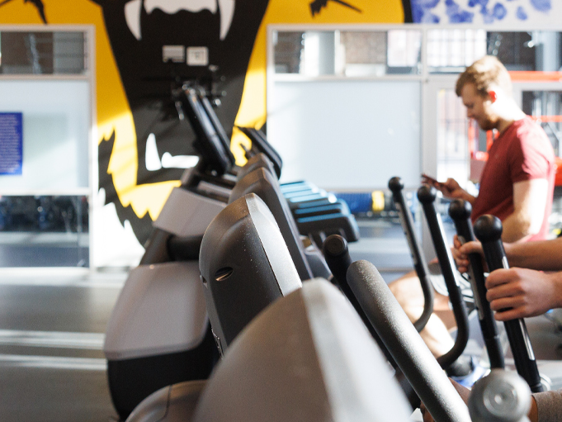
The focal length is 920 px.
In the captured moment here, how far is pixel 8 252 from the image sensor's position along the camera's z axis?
848 centimetres

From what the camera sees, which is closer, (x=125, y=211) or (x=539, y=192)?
(x=539, y=192)

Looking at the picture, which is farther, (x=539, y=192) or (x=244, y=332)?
(x=539, y=192)

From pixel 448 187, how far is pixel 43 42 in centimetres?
551

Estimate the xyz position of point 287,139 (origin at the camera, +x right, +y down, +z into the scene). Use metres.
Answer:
(0.06, -0.66, 8.32)

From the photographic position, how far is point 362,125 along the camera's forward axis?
8.33 metres

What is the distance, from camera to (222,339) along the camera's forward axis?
1.21 metres

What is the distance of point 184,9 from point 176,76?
61 centimetres

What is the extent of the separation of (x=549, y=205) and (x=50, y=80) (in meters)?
5.49

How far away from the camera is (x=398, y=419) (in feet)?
1.63

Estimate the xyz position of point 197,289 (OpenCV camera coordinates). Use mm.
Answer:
(-343, 317, 3795)

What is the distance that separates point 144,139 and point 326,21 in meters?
1.97

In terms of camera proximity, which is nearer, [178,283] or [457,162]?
[178,283]

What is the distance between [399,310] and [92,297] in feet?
21.8

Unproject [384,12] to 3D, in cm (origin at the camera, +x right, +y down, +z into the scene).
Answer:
(94, -180, 818)

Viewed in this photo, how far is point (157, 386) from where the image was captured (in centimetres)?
396

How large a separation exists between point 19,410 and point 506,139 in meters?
2.69

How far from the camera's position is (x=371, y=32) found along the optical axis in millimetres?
8242

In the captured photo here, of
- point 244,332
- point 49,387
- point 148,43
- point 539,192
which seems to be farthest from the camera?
point 148,43

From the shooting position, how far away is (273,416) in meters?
0.52

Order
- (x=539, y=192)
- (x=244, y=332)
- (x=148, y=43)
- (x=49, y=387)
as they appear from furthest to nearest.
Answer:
(x=148, y=43), (x=49, y=387), (x=539, y=192), (x=244, y=332)

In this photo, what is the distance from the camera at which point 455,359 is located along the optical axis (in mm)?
2558

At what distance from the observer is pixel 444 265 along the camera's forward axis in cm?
225
